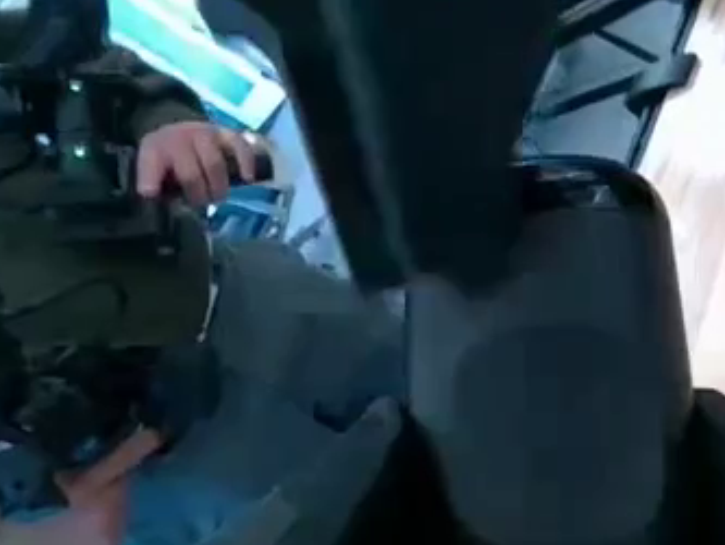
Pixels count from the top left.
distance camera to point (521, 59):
9.4 cm
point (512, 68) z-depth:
9.4 cm
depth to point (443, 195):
9.6 cm
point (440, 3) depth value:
9.1 cm
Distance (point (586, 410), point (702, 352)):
28.6 cm
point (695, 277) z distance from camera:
36.5 cm
